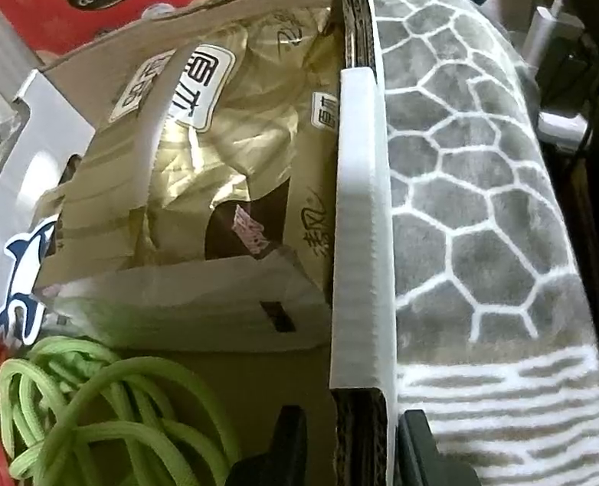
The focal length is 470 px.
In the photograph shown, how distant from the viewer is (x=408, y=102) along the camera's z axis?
0.671 feet

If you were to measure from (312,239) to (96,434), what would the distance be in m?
0.085

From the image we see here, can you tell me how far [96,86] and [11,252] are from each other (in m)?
0.100

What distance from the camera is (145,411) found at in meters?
0.141

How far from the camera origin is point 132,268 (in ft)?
0.399

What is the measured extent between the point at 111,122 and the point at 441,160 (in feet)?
0.407

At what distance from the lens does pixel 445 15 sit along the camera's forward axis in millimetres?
236

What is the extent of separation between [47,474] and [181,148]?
0.104m

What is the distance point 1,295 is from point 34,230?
0.110ft

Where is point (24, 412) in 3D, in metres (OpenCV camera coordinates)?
(-0.095, 0.054, 0.133)

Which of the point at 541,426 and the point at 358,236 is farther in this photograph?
the point at 541,426

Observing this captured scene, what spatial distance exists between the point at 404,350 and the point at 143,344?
91 millimetres

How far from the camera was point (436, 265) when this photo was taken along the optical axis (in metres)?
0.159

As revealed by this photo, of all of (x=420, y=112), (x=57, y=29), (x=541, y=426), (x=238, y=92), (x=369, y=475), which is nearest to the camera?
(x=369, y=475)

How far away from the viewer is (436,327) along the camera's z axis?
14.7 centimetres

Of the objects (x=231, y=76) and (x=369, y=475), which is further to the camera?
(x=231, y=76)

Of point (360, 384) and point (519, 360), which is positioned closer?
point (360, 384)

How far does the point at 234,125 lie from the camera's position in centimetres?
13.9

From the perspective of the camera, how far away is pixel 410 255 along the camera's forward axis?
16.4 centimetres

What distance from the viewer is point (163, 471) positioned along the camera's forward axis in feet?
0.411

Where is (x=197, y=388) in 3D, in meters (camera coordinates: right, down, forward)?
(-0.032, 0.044, 0.138)

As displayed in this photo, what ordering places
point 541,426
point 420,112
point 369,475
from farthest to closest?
point 420,112, point 541,426, point 369,475

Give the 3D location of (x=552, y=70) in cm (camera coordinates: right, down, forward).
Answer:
(22.6, -16.7, 36.9)
